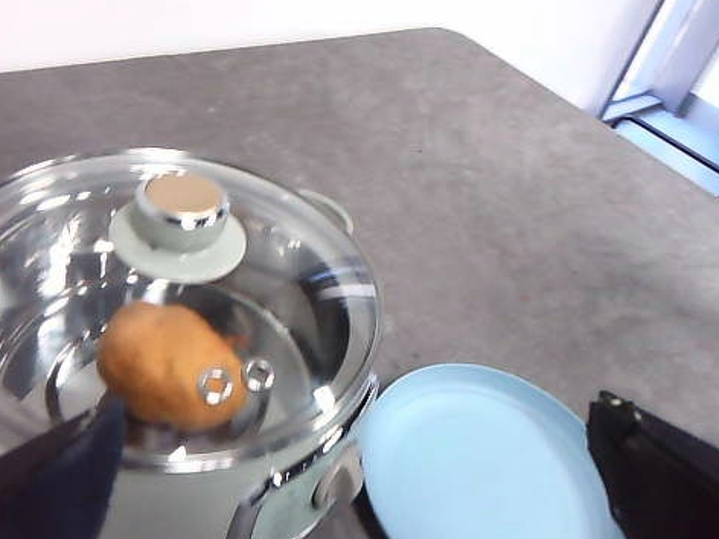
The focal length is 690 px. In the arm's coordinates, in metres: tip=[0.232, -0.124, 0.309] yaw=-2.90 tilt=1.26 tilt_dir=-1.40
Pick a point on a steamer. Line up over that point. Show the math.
Steamer: pixel (168, 536)
Going straight down, the gripper lands: below the picture
Offset right in the picture: about -0.045 m
Offset up in the picture: about 0.094 m
Picture right, in the arm's axes = (cos(yaw), sin(yaw)) = (cos(-2.90), sin(-2.90)) = (-0.971, -0.239)
Picture up, in the arm's axes = (-sin(yaw), cos(yaw)) = (0.239, -0.971)
Move = offset right * picture right + offset up * picture up = -0.045 * (-0.971, -0.239) + 0.094 * (0.239, -0.971) = (0.066, -0.081) m
Goal = tip + move = (0.232, -0.124) + (0.066, -0.081) = (0.298, -0.205) m
Length of the move = sqrt(0.066^2 + (-0.081)^2) = 0.104 m
Lined up to begin with (within 0.02 m)? 0.104 >= 0.02, so no
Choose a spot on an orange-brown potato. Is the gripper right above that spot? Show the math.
Orange-brown potato: pixel (168, 364)
Going straight down, the gripper lands: below the picture
Offset right in the picture: about -0.065 m
Offset up in the picture: about 0.180 m
Picture right, in the arm's axes = (cos(yaw), sin(yaw)) = (cos(-2.90), sin(-2.90)) = (-0.971, -0.239)
Picture up, in the arm's axes = (-sin(yaw), cos(yaw)) = (0.239, -0.971)
Move = offset right * picture right + offset up * picture up = -0.065 * (-0.971, -0.239) + 0.180 * (0.239, -0.971) = (0.106, -0.159) m
Goal = tip + move = (0.232, -0.124) + (0.106, -0.159) = (0.338, -0.283) m
Length of the move = sqrt(0.106^2 + (-0.159)^2) = 0.191 m
Lined up (within 0.02 m)? 0.191 >= 0.02, so no
